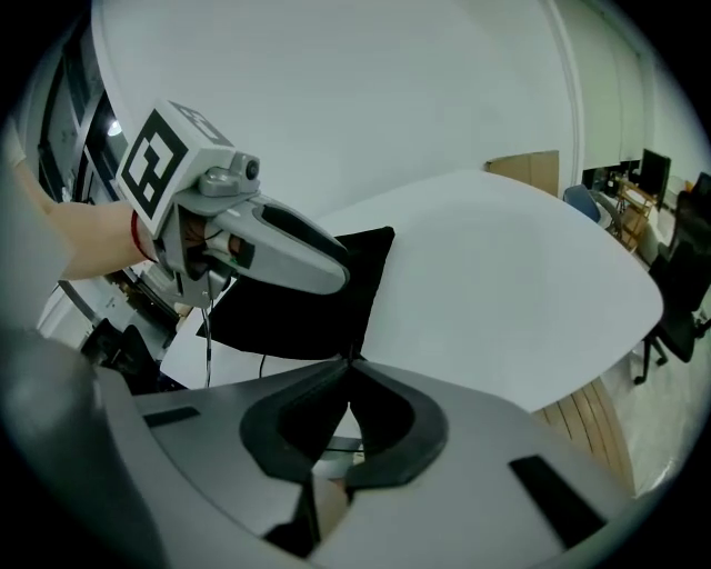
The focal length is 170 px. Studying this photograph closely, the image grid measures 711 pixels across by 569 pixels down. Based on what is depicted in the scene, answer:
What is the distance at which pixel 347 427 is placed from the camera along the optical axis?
11.6 cm

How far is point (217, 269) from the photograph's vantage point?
11.8 centimetres

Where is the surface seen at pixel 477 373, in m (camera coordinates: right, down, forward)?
(0.098, 0.074, 0.103)

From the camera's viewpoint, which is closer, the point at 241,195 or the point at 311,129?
the point at 241,195

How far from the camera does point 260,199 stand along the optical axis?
134 millimetres

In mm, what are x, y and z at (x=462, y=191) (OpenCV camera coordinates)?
(260, -209, 327)

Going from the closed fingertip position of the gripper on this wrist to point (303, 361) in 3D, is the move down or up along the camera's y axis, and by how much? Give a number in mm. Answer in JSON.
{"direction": "down", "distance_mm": 45}

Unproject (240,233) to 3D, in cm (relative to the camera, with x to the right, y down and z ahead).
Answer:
(-6.4, -2.6, 8.4)

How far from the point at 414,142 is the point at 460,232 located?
537 mm

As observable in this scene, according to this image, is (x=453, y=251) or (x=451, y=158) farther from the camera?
(x=451, y=158)

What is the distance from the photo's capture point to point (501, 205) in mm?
233

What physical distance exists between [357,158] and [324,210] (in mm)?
245

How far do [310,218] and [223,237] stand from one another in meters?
0.661

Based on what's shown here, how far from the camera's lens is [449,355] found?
0.125m

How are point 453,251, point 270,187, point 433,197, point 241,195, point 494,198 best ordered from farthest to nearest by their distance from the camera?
point 270,187
point 433,197
point 494,198
point 453,251
point 241,195

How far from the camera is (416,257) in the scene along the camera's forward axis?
234mm

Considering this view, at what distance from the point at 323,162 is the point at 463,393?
0.716m

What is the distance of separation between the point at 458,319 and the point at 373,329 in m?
0.087

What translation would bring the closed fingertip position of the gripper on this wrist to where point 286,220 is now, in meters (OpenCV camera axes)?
(-0.055, -0.109, 0.040)

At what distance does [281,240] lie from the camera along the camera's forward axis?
9.9cm

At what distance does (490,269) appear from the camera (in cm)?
16.2

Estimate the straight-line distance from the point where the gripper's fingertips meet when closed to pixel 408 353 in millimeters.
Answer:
70

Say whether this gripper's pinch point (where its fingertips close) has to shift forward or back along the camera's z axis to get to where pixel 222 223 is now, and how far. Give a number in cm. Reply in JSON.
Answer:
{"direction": "back", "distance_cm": 2.5}

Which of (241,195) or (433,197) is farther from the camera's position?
(433,197)

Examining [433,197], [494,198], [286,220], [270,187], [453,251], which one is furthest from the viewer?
[270,187]

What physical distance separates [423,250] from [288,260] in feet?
0.667

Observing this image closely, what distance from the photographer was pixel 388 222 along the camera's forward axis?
0.354m
